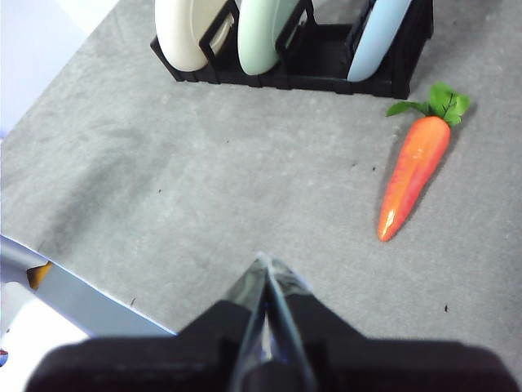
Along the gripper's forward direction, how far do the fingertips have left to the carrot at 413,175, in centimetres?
~23.8 centimetres
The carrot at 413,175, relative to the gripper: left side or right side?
right
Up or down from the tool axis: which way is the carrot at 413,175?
down
